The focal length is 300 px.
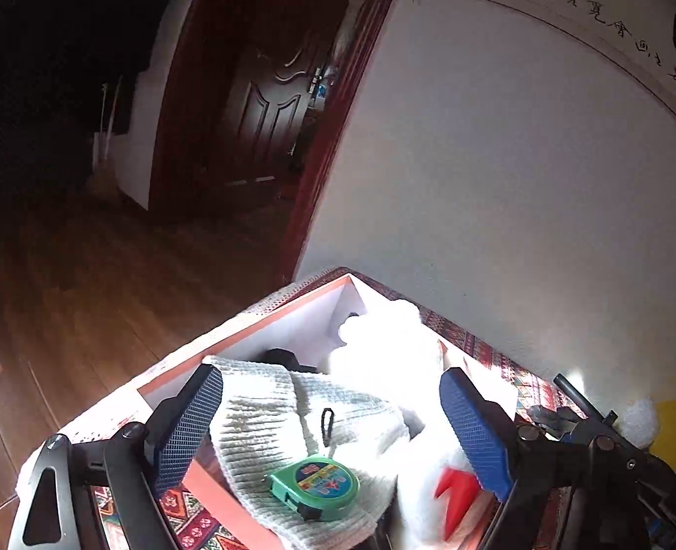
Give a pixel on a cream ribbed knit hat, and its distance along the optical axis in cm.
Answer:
(288, 424), 21.5 cm

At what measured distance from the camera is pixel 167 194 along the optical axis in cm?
128.1

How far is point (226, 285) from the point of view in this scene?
3.812ft

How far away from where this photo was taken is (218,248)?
4.486 feet

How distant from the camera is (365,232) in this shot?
2.665 ft

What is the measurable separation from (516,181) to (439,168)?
18.8 cm

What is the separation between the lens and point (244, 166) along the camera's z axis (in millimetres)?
1648

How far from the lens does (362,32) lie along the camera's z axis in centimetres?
61.6

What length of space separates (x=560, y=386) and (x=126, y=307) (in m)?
1.34

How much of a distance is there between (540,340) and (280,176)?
1.86 meters

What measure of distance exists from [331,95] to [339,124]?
3.44 inches

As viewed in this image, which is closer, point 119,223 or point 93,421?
point 93,421

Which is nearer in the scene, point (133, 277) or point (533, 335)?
point (533, 335)

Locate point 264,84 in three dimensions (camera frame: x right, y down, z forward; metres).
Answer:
(-0.387, -1.046, 1.394)

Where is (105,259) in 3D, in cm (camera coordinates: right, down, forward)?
(-95.6, -7.1, 98.8)

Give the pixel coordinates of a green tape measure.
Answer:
(315, 486)

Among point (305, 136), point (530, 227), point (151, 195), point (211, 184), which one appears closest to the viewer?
point (530, 227)

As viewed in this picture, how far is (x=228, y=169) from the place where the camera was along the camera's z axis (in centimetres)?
154.4

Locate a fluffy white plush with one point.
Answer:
[387, 345]

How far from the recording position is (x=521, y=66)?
483mm

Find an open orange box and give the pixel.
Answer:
[229,502]
